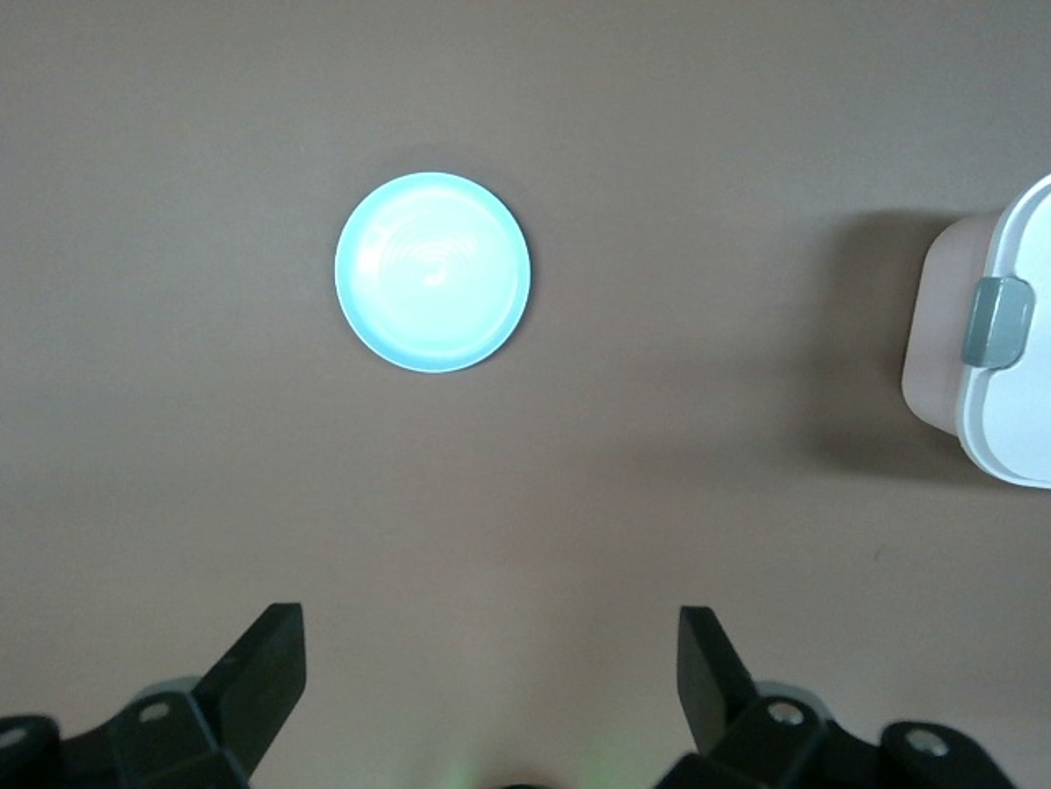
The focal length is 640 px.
the blue plate breadth: 18.5 centimeters
